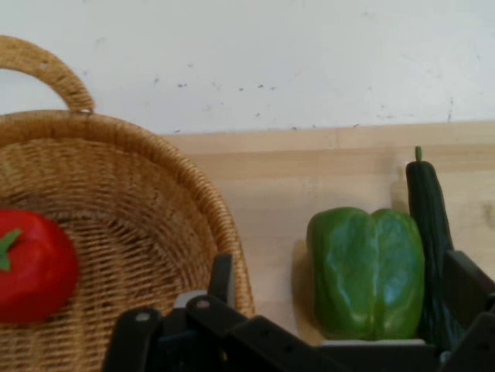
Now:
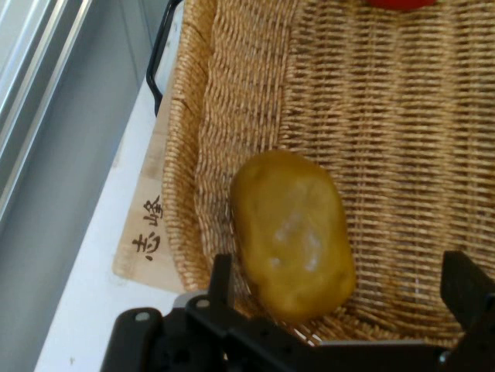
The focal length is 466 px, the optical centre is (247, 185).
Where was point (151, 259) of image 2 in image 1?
out of view
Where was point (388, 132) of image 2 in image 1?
out of view
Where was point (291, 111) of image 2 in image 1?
out of view
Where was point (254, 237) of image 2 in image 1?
out of view
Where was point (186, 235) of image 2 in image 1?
out of view
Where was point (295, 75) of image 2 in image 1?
out of view
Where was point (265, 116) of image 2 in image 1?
out of view
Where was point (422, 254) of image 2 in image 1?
out of view
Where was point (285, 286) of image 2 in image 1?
out of view
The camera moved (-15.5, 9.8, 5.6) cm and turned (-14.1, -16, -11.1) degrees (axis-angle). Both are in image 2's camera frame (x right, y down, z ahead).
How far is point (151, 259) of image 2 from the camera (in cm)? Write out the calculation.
In image 1: out of view, so can't triangulate
Estimated depth ≈ 31.1 cm
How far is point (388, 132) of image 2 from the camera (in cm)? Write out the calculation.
In image 1: out of view, so can't triangulate
Estimated depth ≈ 28.4 cm
